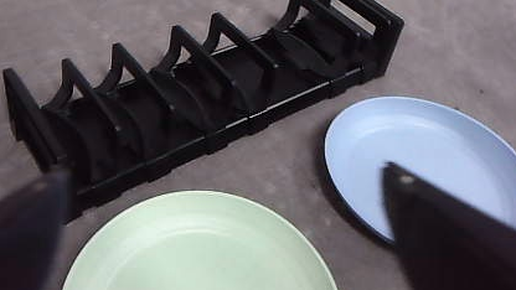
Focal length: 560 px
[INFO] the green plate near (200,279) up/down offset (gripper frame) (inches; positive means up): -9.0
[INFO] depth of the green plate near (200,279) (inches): 17.0
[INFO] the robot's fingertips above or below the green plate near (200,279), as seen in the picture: above
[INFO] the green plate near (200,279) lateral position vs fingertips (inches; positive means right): -0.8
